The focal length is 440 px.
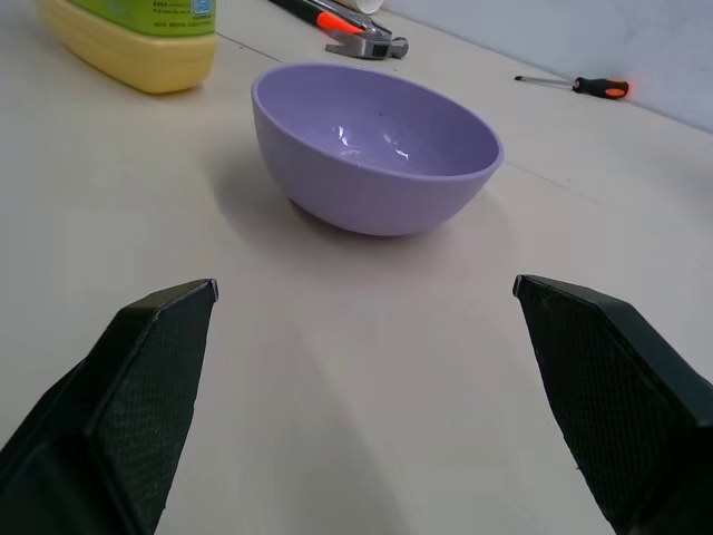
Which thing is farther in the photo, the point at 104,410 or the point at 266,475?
the point at 266,475

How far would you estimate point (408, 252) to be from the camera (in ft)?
0.779

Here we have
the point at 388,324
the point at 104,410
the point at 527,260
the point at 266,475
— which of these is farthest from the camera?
the point at 527,260

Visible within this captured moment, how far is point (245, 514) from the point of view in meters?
0.124

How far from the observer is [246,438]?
0.466 feet

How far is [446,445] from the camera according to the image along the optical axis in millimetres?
154

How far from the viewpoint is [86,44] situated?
0.990 feet

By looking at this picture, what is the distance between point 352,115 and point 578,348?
0.793 ft

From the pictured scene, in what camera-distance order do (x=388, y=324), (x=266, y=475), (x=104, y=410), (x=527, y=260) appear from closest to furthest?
(x=104, y=410), (x=266, y=475), (x=388, y=324), (x=527, y=260)

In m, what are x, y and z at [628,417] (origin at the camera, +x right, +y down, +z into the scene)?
(0.041, 0.022, 0.064)

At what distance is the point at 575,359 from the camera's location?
0.078m

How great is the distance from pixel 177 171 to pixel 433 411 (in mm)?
188

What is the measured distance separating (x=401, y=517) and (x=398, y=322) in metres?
0.082

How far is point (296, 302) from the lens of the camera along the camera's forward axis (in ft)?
0.630

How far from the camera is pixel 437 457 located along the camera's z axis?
0.490 feet

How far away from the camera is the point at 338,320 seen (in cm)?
18.9

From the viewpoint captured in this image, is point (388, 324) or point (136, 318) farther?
point (388, 324)

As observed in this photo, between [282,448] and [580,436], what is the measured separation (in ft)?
0.313

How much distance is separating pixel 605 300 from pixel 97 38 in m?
0.343

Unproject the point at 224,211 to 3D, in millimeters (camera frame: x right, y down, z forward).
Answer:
(-66, -29, 230)

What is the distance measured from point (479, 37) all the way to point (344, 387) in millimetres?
715

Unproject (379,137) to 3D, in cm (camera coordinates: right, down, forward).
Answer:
(1.9, -8.5, 29.0)
